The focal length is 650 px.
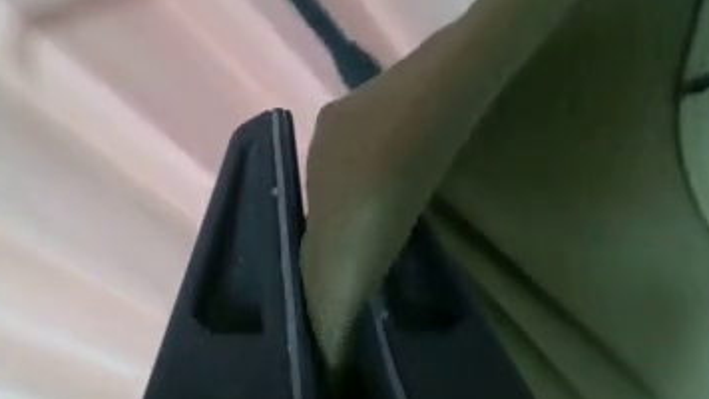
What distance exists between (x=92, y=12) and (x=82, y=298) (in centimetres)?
47.7

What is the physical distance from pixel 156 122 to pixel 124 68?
0.07 meters

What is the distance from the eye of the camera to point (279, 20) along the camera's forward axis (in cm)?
69.7

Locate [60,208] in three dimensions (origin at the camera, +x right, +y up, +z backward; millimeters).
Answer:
(-380, -12, -798)

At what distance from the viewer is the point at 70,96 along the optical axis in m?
0.68

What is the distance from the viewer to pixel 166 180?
32.17 inches

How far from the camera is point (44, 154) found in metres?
0.73

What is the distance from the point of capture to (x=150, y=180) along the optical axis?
815 mm

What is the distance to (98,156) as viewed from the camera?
76.0 cm

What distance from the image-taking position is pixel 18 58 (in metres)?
0.63

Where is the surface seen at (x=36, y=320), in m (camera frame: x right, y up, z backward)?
(-0.482, -0.184, -0.937)

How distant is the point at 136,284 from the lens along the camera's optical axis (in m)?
0.95

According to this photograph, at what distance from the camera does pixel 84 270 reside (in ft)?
2.92

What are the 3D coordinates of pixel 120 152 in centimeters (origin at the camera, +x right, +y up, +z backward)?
(-28.7, 5.7, -76.4)
